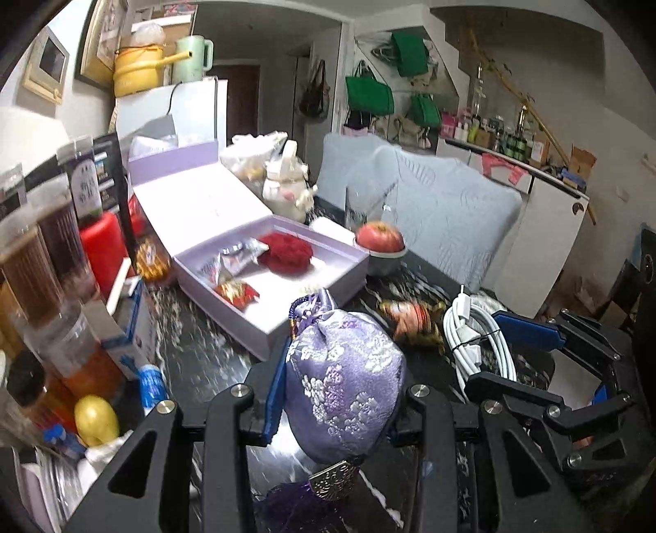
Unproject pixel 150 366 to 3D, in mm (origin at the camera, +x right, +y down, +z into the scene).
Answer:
(-197, 99, 217)

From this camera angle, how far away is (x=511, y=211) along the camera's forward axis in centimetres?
43.2

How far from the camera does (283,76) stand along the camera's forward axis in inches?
100.92

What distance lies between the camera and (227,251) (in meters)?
0.37

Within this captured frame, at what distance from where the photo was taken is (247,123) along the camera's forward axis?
3208 mm

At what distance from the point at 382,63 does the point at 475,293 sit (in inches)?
90.39

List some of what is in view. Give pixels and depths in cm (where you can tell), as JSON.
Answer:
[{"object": "lilac box", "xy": [328, 282]}, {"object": "purple sachet", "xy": [345, 386], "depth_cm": 7.8}]

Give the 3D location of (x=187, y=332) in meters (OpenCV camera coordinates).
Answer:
(-0.188, 0.074, 0.295)

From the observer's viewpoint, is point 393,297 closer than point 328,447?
No

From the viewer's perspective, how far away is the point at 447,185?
0.58 metres

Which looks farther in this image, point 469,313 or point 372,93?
point 372,93

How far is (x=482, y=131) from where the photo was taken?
4.171ft

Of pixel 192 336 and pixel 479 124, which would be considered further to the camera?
pixel 479 124

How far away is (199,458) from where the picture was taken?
0.17 m

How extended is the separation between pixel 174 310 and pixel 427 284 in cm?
42.2

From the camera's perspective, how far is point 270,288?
1.258ft

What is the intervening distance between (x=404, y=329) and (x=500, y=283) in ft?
5.20

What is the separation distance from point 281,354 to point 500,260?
5.732 ft
